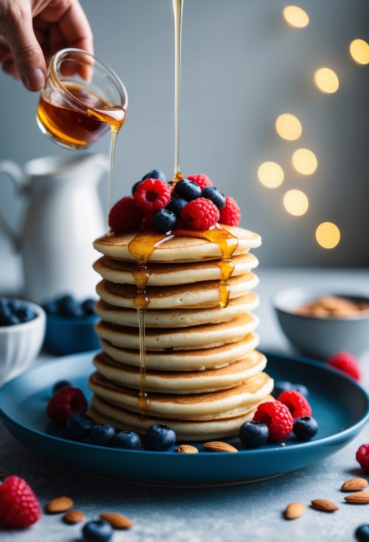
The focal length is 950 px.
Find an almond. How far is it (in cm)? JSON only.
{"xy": [218, 446], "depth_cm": 54.1}
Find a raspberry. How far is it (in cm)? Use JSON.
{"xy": [275, 419], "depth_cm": 56.0}
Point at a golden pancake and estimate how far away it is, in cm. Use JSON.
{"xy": [187, 401], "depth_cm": 55.7}
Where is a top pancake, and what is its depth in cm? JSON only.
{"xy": [173, 245], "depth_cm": 55.2}
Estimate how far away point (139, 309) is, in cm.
55.6
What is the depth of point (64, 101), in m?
0.60
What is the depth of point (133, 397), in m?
0.56
